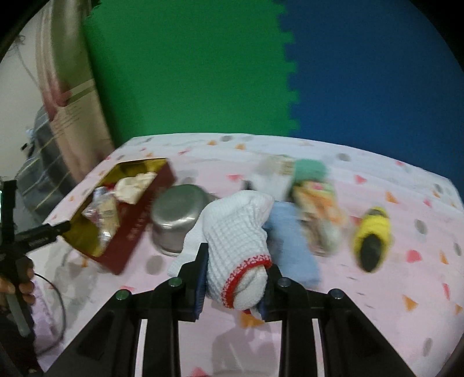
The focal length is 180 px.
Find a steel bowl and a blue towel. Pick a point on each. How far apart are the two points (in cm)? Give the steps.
Steel bowl: pixel (176, 211), depth ≈ 23.8 cm
Blue towel: pixel (287, 244), depth ≈ 17.1 cm
Difference in the image plane ≈ 13.4 cm
Depth difference = 23.8 − 17.1 = 6.7 cm
Straight-line distance = √(difference in the image plane² + depth difference²) = √(13.4² + 6.7²) = 15.0 cm
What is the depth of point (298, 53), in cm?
26.1
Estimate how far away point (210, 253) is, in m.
0.102
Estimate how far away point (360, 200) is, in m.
0.240
